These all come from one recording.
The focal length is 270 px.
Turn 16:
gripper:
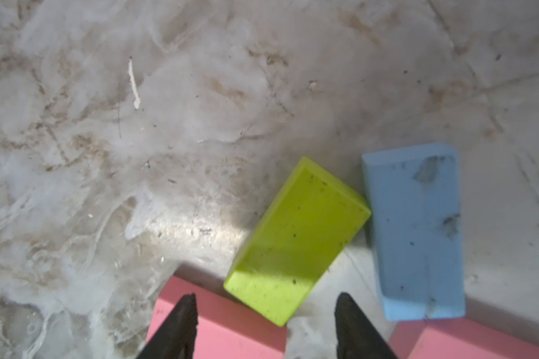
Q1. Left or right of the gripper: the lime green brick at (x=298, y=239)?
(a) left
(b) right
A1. b

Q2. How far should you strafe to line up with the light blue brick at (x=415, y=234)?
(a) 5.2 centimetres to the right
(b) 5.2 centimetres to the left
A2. a

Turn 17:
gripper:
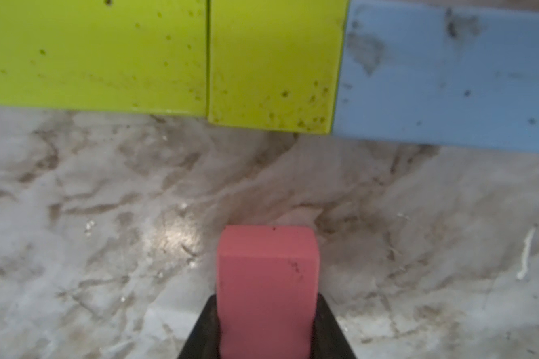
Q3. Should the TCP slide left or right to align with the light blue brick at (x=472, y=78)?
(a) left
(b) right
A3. b

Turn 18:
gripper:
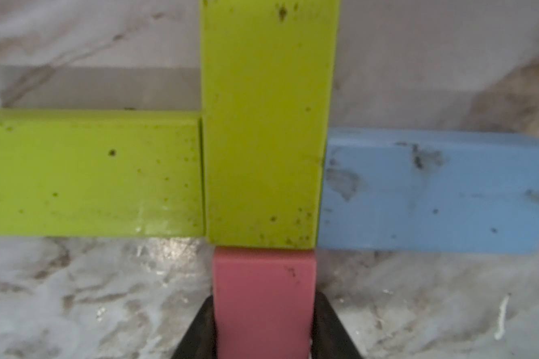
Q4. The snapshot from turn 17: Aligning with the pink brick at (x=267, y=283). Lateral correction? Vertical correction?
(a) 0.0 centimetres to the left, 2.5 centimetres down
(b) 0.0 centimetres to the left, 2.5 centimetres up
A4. b

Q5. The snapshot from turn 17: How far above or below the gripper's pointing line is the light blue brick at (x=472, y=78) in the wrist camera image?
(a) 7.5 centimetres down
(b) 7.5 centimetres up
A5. b

